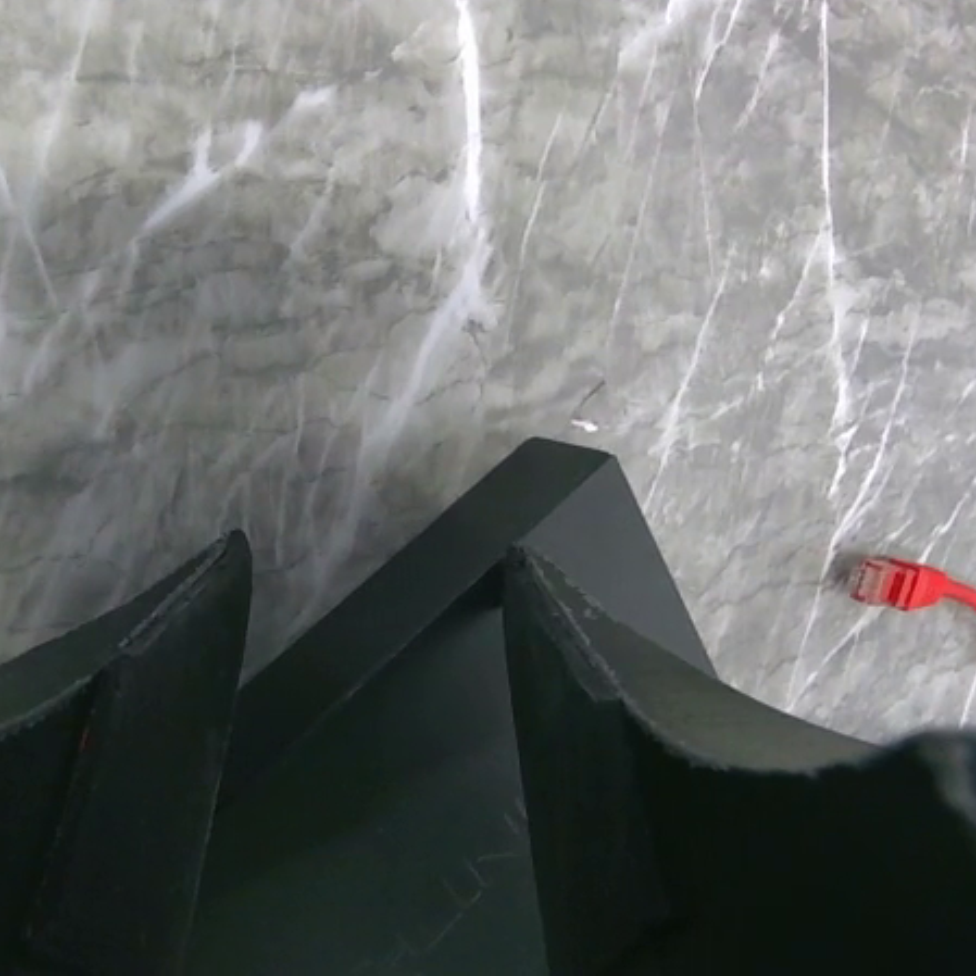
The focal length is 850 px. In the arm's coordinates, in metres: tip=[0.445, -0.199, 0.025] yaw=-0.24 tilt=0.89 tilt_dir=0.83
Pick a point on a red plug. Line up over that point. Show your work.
Red plug: at (883, 583)
Going straight down, the gripper lands at: (334, 542)
Offset right in the picture ~ 0.164 m
Offset up in the picture ~ -0.027 m
Picture right, in the arm's axes = (cos(yaw), sin(yaw)) = (cos(-0.24), sin(-0.24)) = (0.971, -0.238)
Picture up, in the arm's axes = (-sin(yaw), cos(yaw)) = (0.238, 0.971)
Move = offset right * picture right + offset up * picture up = 0.164 * (0.971, -0.238) + (-0.027) * (0.238, 0.971) = (0.153, -0.065) m
New position = tip + move = (0.445, -0.199) + (0.153, -0.065) = (0.598, -0.264) m
Length of the move = sqrt(0.153**2 + (-0.065)**2) = 0.166 m
Lined up before moving (within 0.02 m)? 0.166 >= 0.02, so no
